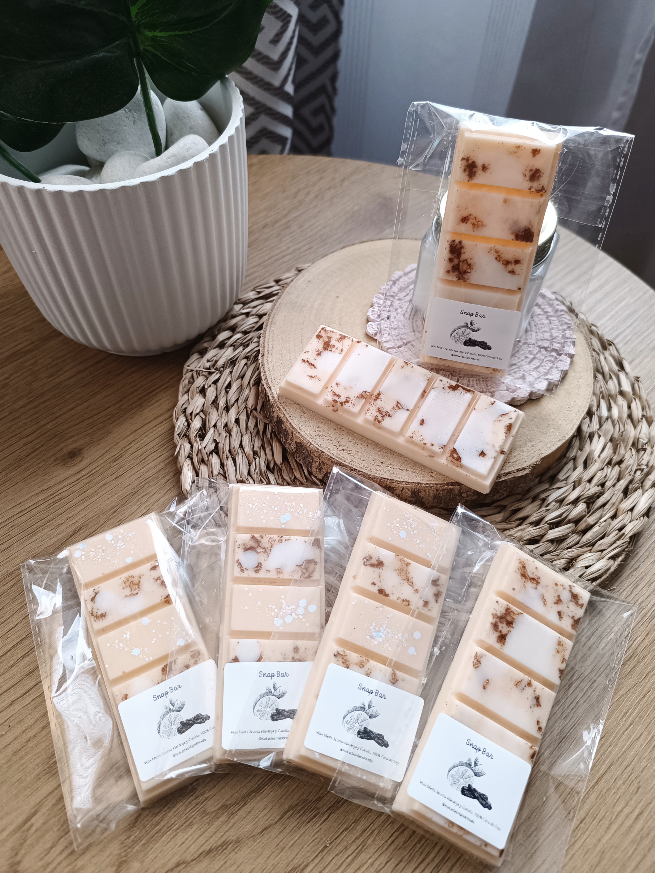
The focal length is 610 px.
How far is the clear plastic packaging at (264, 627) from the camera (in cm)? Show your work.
Opposite edges: (281, 485), (262, 767)
Physical span ≈ 12.9 cm
Span in pixels = sqrt((281 - 262)^2 + (767 - 485)^2) = 283 px
Distance = focal length * physical span / span in pixels = 610 * 12.9 / 283 = 27.8 cm
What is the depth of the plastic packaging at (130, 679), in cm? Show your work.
Opposite edges: (101, 533), (152, 800)
Physical span ≈ 12.6 cm
Span in pixels = sqrt((152 - 101)^2 + (800 - 533)^2) = 272 px
Distance = focal length * physical span / span in pixels = 610 * 12.6 / 272 = 28.3 cm
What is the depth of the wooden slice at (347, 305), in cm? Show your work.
Opposite edges: (259, 368), (592, 368)
Physical span ≈ 20.3 cm
Span in pixels = 592 - 259 = 333 px
Distance = focal length * physical span / span in pixels = 610 * 20.3 / 333 = 37.2 cm
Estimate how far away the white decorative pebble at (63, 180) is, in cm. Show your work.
Opposite edges: (40, 181), (91, 181)
Physical span ≈ 2.6 cm
Span in pixels = 91 - 40 = 51 px
Distance = focal length * physical span / span in pixels = 610 * 2.6 / 51 = 31.1 cm
